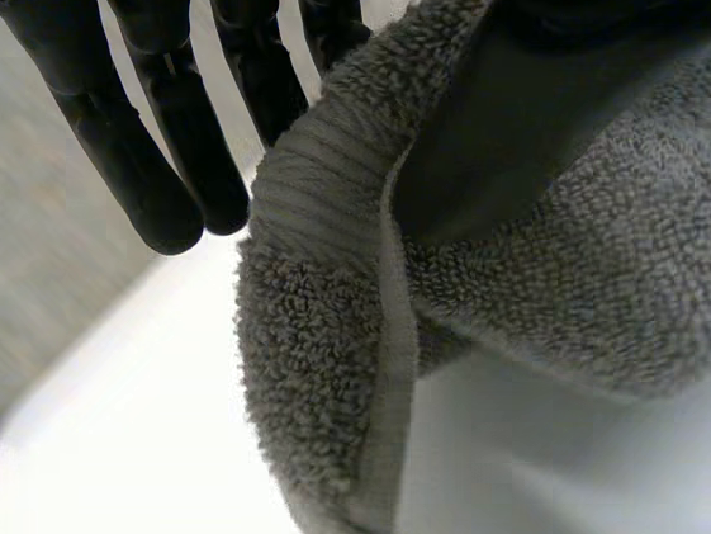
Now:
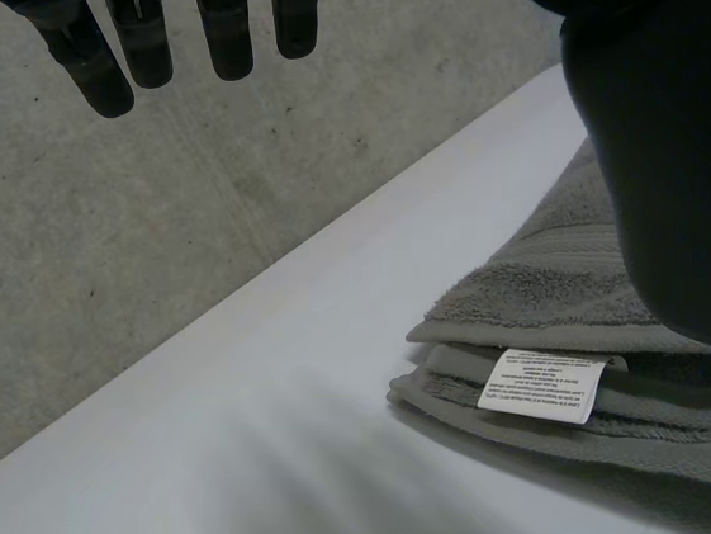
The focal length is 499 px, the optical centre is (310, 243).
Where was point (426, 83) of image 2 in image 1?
out of view
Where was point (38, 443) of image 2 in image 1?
[126, 304]
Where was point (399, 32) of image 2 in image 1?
out of view
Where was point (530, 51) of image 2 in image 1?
out of view
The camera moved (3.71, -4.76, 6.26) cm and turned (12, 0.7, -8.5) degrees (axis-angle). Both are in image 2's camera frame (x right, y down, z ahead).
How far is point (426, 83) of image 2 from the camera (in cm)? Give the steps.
Same point in image 1: out of view, so can't triangulate
Depth ~ 78.9 cm
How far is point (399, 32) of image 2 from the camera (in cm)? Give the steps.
Same point in image 1: out of view, so can't triangulate
Depth ~ 76.4 cm
